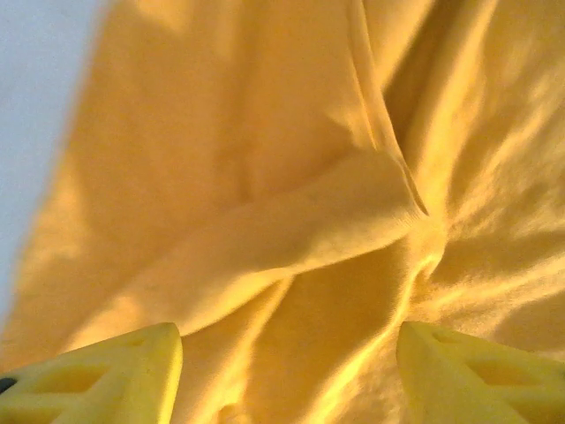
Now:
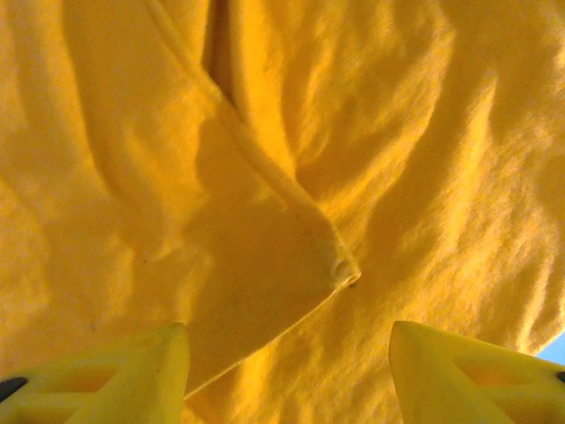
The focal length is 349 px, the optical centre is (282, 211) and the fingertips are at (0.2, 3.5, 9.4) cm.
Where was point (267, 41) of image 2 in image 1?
[468, 90]
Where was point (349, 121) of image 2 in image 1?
[528, 208]
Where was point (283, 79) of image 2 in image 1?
[469, 135]
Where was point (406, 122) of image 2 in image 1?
out of view
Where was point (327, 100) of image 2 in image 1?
[510, 176]
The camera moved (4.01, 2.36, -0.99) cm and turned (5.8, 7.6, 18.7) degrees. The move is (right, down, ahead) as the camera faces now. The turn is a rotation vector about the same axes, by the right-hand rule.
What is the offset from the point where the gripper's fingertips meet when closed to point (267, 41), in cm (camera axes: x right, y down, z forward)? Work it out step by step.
Same point in image 1: (468, 90)
Lens distortion: small
Without the rotation = (468, 90) rotated by (-5.8, -7.6, -18.7) degrees = (370, 92)
Parallax in x = 370 - 267 = 103 px
Pixels from centre = 370 - 282 = 88 px
Depth = (focal length × move right - pixels from centre × move ahead) / parallax = (349 × 4.01 - 88 × (-0.99)) / 103 = (1399.49 - (-87.12)) / 103 = 1486.61 / 103 = 14.4 cm
Right of the camera = (x - centre x) × depth / focal length = (267 - 282) × 14.4 / 349 = -0.6 cm
Down from the camera = (y - centre y) × depth / focal length = (41 - 211) × 14.4 / 349 = -7.0 cm
From the fingertips = (right, down, depth) - fingertips = (-0.6, -7.0, 14.4) - (0.2, 3.5, 9.4) = (-0.8, -10.5, 5.0) cm
Between the fingers? no
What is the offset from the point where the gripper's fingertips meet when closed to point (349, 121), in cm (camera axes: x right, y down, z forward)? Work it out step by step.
Same point in image 1: (528, 208)
Lens distortion: small
Without the rotation = (528, 208) rotated by (-5.8, -7.6, -18.7) degrees = (457, 176)
Parallax in x = 457 - 349 = 108 px
Pixels from centre = 457 - 282 = 175 px
Depth = (focal length × move right - pixels from centre × move ahead) / parallax = (349 × 4.01 - 175 × (-0.99)) / 108 = (1399.49 - (-173.25)) / 108 = 1572.74 / 108 = 14.6 cm
Right of the camera = (x - centre x) × depth / focal length = (349 - 282) × 14.6 / 349 = 2.8 cm
Down from the camera = (y - centre y) × depth / focal length = (121 - 211) × 14.6 / 349 = -3.8 cm
From the fingertips = (right, down, depth) - fingertips = (2.8, -3.8, 14.6) - (0.2, 3.5, 9.4) = (2.6, -7.3, 5.2) cm
Between the fingers? no
